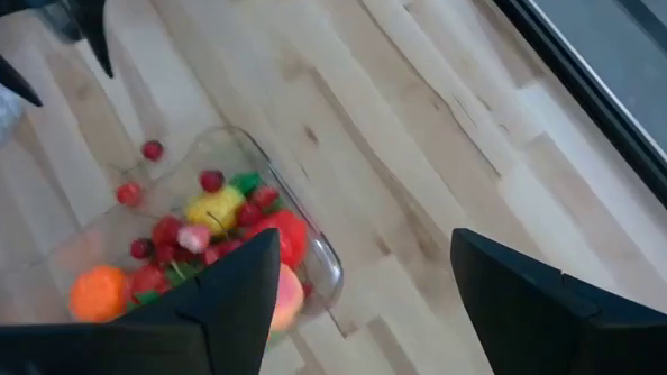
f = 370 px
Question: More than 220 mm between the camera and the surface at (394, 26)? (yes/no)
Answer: Yes.

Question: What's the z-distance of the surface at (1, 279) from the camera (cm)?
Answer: 38.2 cm, roughly.

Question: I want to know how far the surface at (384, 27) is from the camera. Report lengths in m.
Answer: It's about 0.432 m away.

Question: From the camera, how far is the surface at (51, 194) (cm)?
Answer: The camera is 40.0 cm from the surface at (51, 194).

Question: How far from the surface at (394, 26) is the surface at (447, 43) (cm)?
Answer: It's about 6.5 cm.

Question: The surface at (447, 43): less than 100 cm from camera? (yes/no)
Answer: Yes.

